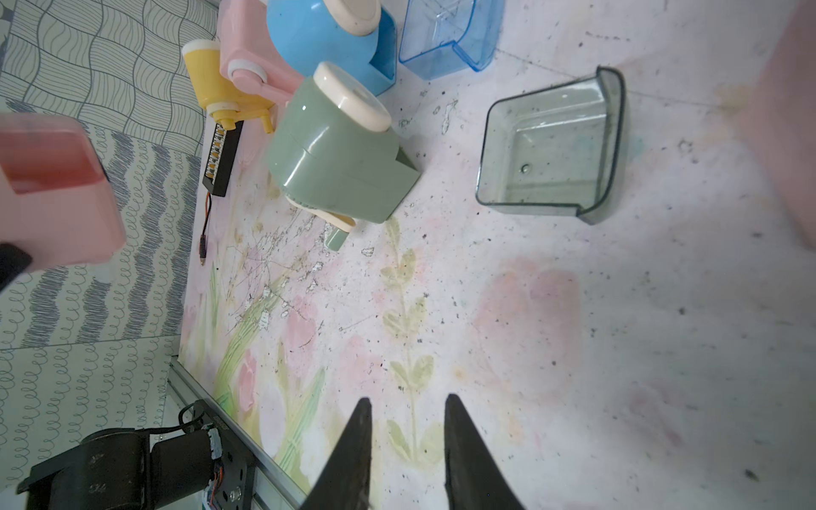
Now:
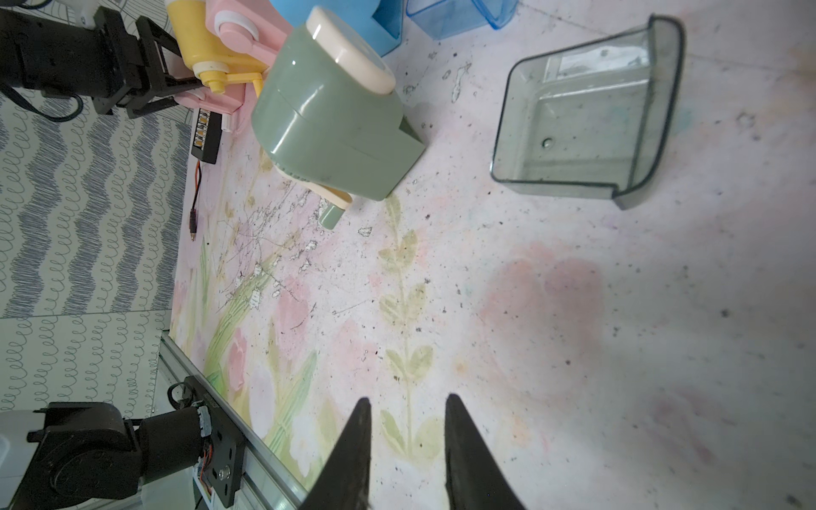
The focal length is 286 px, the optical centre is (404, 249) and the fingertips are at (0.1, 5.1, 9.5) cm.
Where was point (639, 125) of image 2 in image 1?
[601, 152]
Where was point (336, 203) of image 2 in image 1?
[340, 227]
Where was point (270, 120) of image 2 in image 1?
[281, 157]
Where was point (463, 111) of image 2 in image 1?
[452, 142]
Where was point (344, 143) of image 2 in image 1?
[348, 174]
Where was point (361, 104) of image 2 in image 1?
[361, 141]
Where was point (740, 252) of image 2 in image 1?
[690, 258]
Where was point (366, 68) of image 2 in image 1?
[364, 111]
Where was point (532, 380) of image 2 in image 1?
[524, 381]
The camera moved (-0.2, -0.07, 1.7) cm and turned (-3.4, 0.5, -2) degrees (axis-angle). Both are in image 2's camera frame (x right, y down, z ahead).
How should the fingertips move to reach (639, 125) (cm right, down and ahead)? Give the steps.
In image 1: (601, 152)
Lens distortion: small
Corrected for the turn = (601, 152) rotated by (3.4, -0.5, 2) degrees = (605, 140)
Parallax in x = 605 - 639 = -34 px
Pixels from centre = 605 - 404 = 201 px
Depth = (focal length · move right - pixels from centre · move ahead) / parallax = (286 · (-0.2) - 201 · 1.7) / (-34) = (-57.2 - 341.7) / (-34) = -398.9 / (-34) = 11.7 cm
Right of the camera ≈ 9.7 cm
Down from the camera ≈ -4.7 cm
Offset = (right, down, depth) - fingertips = (9.7, -4.7, 11.7) - (0.1, 5.1, 9.5) = (9.6, -9.8, 2.2) cm
Between the fingers? no
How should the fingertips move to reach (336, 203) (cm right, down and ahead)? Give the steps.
In image 1: (340, 227)
Lens distortion: small
Corrected for the turn = (340, 227) rotated by (3.4, -0.5, 2) degrees = (338, 207)
Parallax in y = 207 - 203 = 4 px, too small to triangulate
Estimated depth ≈ 19.1 cm
Right of the camera ≈ -4.5 cm
Down from the camera ≈ -2.9 cm
Offset = (right, down, depth) - fingertips = (-4.5, -2.9, 19.1) - (0.1, 5.1, 9.5) = (-4.6, -8.0, 9.6) cm
Between the fingers? no
